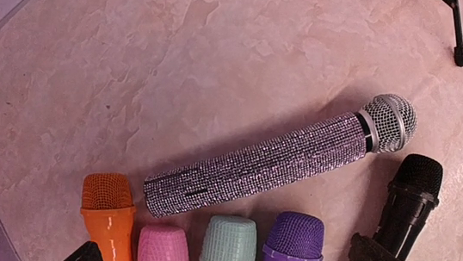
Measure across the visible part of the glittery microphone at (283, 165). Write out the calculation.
Actual size ≈ 3.7 cm
Edge pixels: (274, 138), (289, 183)
Size in the image = √((289 − 274)² + (183 − 138)²) = 47 px
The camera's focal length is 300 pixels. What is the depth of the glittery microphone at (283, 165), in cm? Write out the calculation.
Depth = focal length × actual size / size in the image = 300 × 3.7 / 47 = 23.6 cm
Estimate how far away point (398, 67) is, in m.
0.273
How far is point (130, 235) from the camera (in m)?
0.231
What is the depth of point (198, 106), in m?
0.283
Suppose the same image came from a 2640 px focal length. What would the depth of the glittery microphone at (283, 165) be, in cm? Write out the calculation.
Depth = focal length × actual size / size in the image = 2640 × 3.7 / 47 = 207.8 cm
